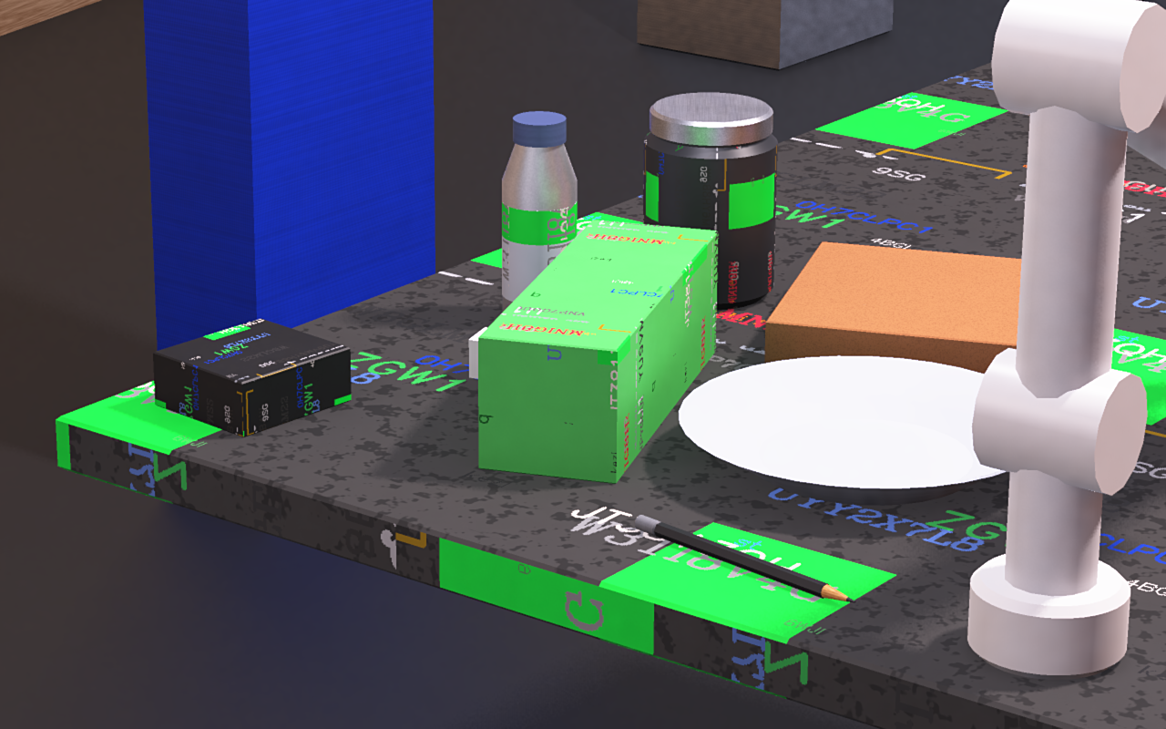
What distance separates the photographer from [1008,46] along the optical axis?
1.344 metres

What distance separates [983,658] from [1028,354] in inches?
5.53

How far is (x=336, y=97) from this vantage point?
3.204 metres

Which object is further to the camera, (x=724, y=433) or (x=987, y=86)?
(x=987, y=86)

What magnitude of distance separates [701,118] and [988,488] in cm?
33.7

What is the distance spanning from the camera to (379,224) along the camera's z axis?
329.9 cm

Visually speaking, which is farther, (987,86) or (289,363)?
(987,86)

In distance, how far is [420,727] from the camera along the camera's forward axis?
2.825 m

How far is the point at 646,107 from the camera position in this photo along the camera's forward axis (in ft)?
15.703

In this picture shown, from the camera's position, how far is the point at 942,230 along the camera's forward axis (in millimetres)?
2039

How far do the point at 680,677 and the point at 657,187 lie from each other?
1121mm

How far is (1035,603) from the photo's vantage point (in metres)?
1.405

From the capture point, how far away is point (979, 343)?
5.726 feet

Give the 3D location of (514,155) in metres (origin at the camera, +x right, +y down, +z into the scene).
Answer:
(-0.039, -0.118, 1.833)

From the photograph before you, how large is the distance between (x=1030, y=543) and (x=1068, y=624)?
1.51 inches

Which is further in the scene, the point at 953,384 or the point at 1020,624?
the point at 953,384

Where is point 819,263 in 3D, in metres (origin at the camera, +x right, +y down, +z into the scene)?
(0.136, -0.058, 1.871)
